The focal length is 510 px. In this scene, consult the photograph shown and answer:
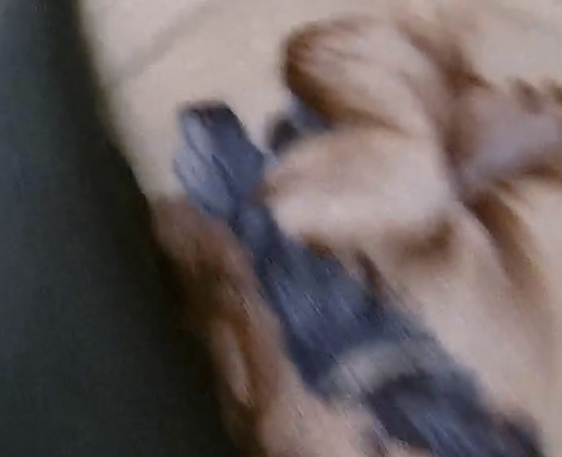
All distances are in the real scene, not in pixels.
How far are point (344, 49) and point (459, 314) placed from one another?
96 millimetres

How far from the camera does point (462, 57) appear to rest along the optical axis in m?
0.153

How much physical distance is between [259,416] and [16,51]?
222mm

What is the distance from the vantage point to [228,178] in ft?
0.607

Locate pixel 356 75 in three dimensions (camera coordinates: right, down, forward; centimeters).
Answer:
(2.5, -5.3, 16.8)

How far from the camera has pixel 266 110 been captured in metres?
0.181

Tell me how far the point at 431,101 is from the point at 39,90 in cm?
17.2

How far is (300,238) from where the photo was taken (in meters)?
0.171

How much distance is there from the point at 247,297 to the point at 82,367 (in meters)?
0.067

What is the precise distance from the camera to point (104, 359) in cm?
17.3

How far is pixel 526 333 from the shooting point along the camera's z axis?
13.5 centimetres

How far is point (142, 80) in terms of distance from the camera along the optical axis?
20.8 cm

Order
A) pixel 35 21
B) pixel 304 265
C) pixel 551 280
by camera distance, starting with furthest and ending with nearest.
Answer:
1. pixel 35 21
2. pixel 304 265
3. pixel 551 280

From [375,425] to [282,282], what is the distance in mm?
56

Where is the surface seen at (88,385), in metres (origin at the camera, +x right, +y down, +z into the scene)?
(-0.071, 0.055, 0.173)

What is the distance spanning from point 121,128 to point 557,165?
16.6cm

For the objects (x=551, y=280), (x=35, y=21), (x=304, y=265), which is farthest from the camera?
(x=35, y=21)

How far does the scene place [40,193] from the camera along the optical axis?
0.656ft

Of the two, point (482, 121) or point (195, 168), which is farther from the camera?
point (195, 168)

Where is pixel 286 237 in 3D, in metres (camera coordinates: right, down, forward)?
(0.002, 0.003, 0.173)

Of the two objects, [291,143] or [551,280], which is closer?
[551,280]

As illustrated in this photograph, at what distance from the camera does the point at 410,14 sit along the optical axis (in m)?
0.162
